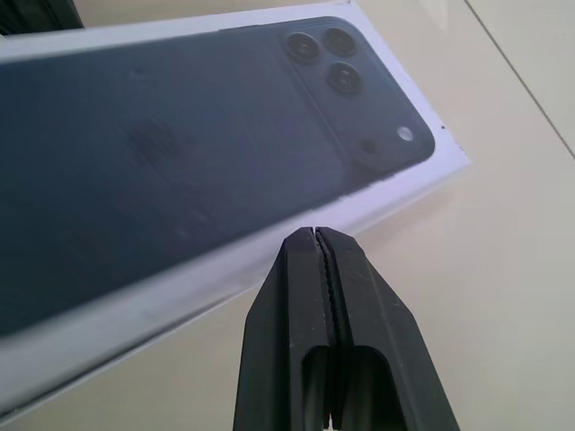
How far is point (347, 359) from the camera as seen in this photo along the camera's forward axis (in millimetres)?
60

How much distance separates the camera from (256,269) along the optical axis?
95mm

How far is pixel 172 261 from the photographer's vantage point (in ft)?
0.298

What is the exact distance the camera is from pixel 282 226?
0.102 meters

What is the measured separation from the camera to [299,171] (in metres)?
0.111

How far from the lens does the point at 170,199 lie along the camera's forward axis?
3.79 inches

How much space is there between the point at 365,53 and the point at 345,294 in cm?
10.9

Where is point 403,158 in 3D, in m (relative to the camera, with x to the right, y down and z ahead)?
(0.043, -0.020, 0.125)

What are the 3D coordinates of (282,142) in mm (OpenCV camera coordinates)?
(0, -23, 113)

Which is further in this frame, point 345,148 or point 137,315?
point 345,148

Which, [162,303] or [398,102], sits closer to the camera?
[162,303]

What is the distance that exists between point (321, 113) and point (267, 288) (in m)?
0.072

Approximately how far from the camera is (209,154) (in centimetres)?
10.4

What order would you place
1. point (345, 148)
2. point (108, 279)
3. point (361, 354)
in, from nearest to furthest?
point (361, 354) < point (108, 279) < point (345, 148)

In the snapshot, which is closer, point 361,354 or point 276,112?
point 361,354

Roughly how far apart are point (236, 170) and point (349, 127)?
4.5cm

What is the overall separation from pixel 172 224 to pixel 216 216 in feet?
0.038

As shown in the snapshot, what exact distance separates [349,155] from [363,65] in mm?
42

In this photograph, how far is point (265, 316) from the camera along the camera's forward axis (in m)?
0.066

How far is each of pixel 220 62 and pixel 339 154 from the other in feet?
0.162

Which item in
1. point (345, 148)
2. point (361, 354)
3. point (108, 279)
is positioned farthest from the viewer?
point (345, 148)

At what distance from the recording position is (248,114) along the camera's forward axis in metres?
0.113

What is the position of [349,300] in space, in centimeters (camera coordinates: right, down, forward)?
(1.2, 1.6, 6.6)
